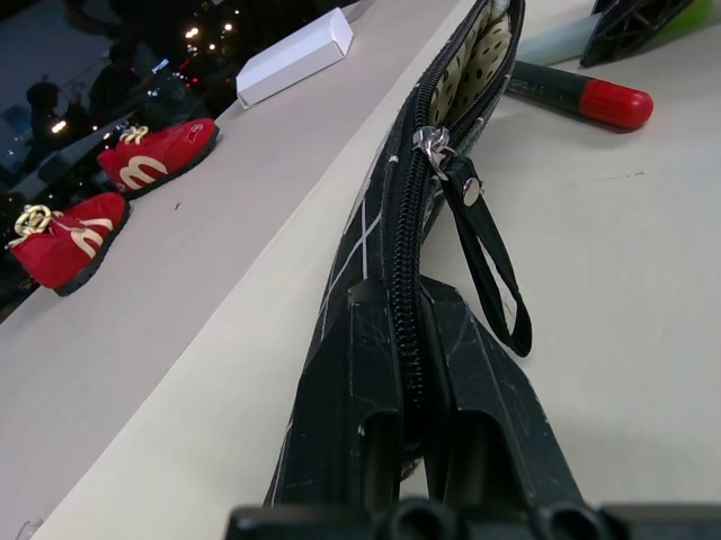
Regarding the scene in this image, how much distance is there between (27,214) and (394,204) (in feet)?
1.584

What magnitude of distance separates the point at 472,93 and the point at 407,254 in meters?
0.087

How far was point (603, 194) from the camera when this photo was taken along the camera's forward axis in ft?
0.618

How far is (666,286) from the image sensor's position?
0.480ft

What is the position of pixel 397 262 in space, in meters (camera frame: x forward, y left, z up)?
(0.088, -0.007, 0.002)

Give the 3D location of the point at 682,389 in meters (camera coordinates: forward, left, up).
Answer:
(0.124, -0.091, -0.033)

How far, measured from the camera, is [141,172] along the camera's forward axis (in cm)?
55.5

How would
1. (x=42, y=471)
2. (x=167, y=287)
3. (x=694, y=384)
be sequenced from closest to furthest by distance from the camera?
(x=694, y=384) < (x=42, y=471) < (x=167, y=287)

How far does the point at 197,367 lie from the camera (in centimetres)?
24.8

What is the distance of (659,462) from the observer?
0.380ft

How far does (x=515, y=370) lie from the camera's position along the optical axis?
68 millimetres

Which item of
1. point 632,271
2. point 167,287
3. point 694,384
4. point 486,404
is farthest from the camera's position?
point 167,287

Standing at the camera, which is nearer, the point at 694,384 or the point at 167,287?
the point at 694,384

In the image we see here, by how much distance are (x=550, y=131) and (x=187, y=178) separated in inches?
16.81

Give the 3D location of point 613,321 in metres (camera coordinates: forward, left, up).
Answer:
(0.147, -0.084, -0.017)

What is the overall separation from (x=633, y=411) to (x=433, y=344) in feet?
0.300

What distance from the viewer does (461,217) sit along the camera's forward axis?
0.377 ft

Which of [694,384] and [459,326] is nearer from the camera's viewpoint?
[459,326]

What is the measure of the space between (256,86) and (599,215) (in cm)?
53.1

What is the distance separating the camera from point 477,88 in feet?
0.491

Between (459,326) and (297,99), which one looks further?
(297,99)

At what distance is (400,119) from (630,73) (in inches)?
7.23

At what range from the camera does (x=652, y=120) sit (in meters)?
0.205
